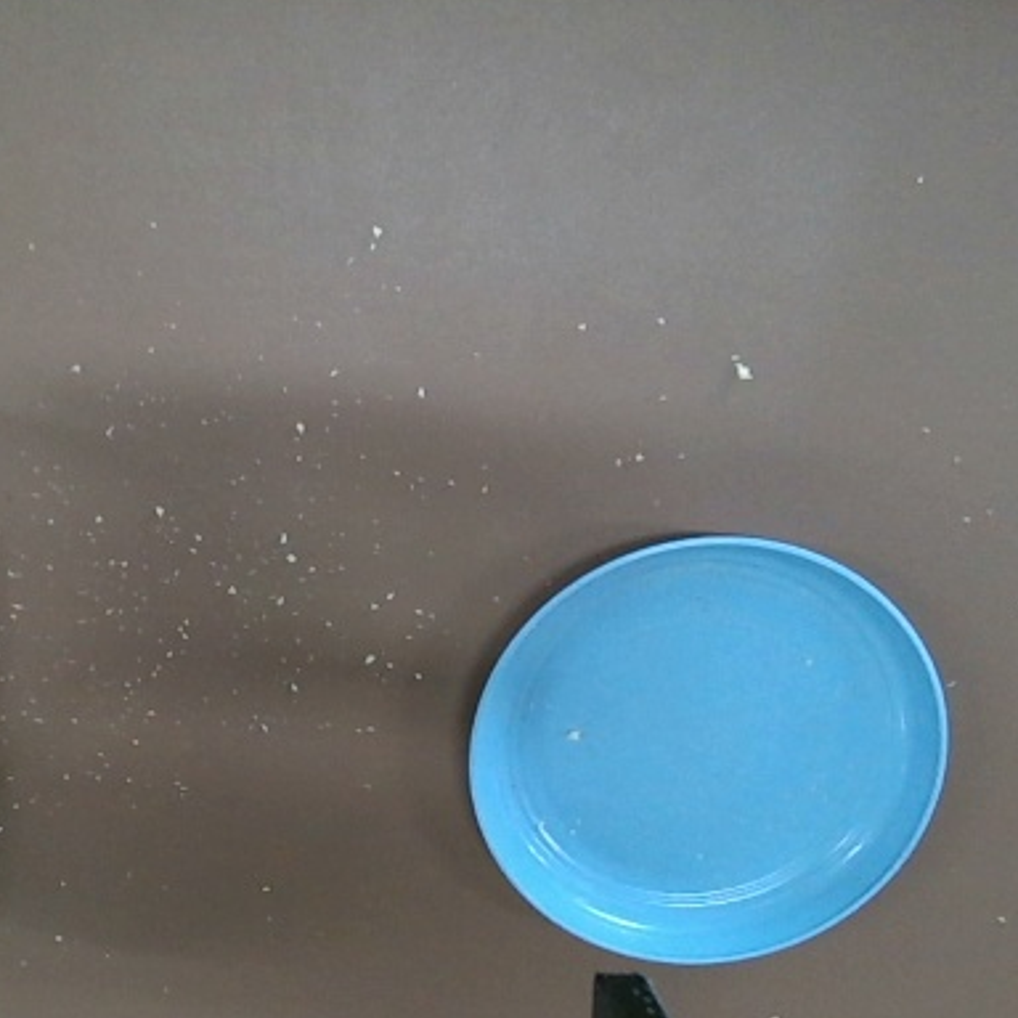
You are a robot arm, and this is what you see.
The estimated width of the round blue plate is 19.9 cm.
The camera depth at the round blue plate is 45.0 cm.
